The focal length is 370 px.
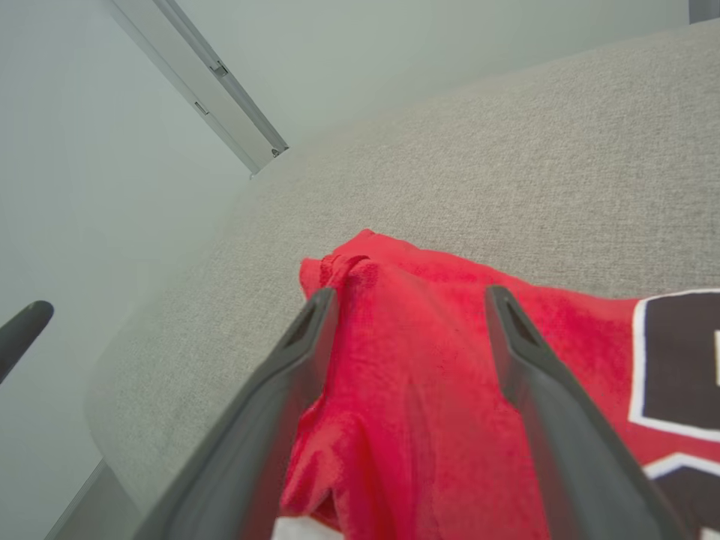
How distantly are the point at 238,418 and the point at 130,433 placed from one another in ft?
1.119

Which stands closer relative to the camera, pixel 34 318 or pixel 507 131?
pixel 34 318

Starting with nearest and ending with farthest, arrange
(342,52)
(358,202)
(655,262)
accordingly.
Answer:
(655,262)
(358,202)
(342,52)

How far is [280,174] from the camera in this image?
51.8 cm

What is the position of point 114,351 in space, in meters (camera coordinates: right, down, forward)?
(-0.289, 0.096, 0.462)

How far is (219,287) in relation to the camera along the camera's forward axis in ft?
1.243

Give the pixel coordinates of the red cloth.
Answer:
[592, 338]

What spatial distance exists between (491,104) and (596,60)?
87 mm

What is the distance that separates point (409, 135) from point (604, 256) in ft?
0.817

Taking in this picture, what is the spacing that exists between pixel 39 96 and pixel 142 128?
0.188 metres

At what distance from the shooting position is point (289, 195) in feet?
1.408

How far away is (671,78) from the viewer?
0.679ft

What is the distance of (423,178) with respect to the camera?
0.940ft

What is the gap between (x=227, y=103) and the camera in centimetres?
104.3

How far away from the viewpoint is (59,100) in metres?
0.808

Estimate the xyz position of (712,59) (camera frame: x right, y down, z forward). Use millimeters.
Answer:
(217, -130, 199)

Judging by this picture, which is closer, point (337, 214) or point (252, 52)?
point (337, 214)

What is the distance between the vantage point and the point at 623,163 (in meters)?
0.183
